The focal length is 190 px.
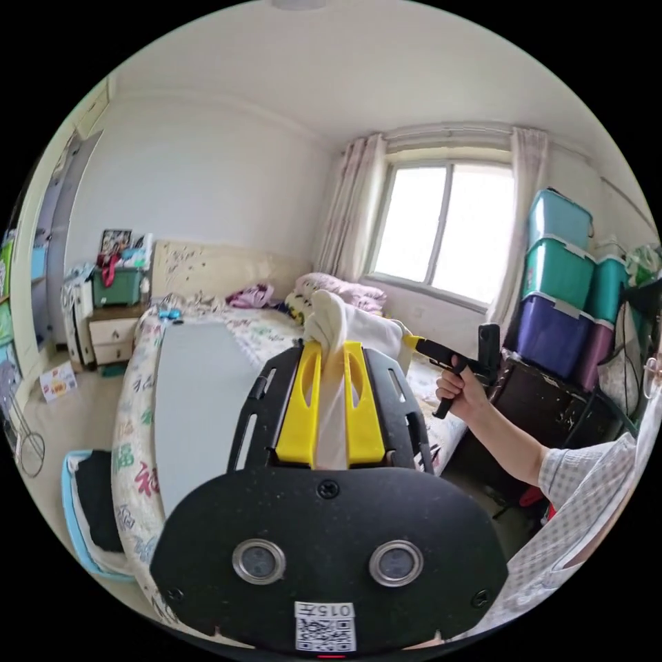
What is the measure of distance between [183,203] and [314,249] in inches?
71.18

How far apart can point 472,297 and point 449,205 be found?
39.55 inches

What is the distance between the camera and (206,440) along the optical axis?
44.7cm

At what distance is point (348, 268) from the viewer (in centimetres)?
213.9

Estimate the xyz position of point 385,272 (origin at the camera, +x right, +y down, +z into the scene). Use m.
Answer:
(0.614, -0.773, 2.211)

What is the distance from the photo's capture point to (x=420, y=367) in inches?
54.49

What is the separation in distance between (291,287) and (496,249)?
2365mm

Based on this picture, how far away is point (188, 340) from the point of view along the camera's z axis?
97.5cm

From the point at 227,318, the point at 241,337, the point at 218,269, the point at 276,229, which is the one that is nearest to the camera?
the point at 241,337

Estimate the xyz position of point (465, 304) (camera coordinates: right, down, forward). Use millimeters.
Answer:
(1140, -281, 1443)

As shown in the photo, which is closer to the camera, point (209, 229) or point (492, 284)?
point (492, 284)

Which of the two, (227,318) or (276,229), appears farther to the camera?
(276,229)

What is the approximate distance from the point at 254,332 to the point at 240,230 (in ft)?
4.570

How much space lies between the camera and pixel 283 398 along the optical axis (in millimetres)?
80

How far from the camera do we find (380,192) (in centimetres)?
194.7

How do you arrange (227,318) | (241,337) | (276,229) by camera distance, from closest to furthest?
1. (241,337)
2. (227,318)
3. (276,229)

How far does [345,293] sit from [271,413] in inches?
58.10

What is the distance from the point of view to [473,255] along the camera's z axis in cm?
142.2

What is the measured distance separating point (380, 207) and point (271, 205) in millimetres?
1354

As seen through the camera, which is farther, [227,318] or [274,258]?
[274,258]

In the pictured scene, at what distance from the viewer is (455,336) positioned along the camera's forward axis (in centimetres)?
149.6

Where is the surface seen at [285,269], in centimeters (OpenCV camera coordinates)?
(-65.6, -90.0, 243.8)

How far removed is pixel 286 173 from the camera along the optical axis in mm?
1914
